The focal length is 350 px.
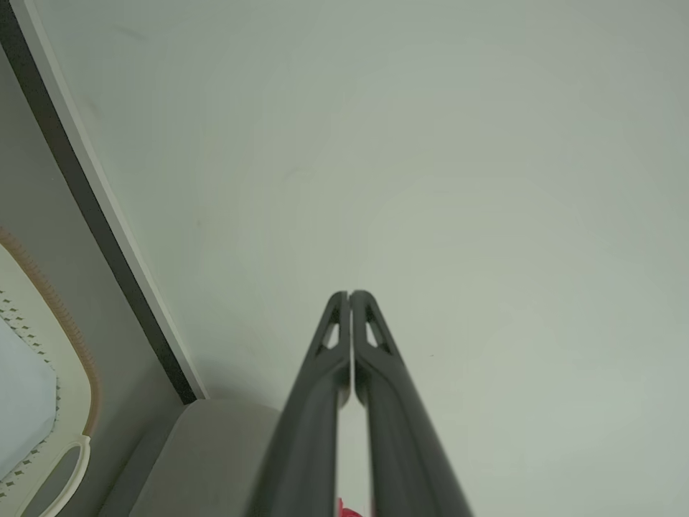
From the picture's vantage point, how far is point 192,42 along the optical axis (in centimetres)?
46.2

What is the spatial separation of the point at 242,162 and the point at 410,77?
26.9cm

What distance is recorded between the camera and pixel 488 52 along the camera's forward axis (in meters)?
0.452

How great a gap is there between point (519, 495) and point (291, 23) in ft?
4.256

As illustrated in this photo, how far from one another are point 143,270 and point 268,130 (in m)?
0.363

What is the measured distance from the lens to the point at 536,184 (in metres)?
0.533

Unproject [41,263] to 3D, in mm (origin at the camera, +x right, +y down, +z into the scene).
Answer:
(-462, 8, 513)

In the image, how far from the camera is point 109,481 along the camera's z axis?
59.5 cm

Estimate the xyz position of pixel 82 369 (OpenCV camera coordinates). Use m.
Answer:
(-0.325, 0.138, 0.416)

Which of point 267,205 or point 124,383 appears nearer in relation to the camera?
point 267,205

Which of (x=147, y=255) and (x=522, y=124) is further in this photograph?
(x=147, y=255)

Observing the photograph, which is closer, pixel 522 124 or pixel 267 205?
pixel 522 124

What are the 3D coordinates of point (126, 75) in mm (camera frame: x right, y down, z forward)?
(-305, -257, 486)

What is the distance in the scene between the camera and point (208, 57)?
0.470 meters

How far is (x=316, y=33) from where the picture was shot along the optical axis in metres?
0.451

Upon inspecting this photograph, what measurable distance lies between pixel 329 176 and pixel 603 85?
1.282 feet

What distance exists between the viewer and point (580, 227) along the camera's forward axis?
0.562 m

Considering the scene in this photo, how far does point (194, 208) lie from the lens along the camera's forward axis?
0.586 m

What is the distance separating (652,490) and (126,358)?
1.461 metres

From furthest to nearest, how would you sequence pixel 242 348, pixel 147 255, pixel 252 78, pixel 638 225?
1. pixel 242 348
2. pixel 147 255
3. pixel 638 225
4. pixel 252 78

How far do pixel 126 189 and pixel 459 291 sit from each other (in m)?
0.603

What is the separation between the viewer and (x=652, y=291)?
611 mm

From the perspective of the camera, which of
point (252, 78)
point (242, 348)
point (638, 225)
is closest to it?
point (252, 78)
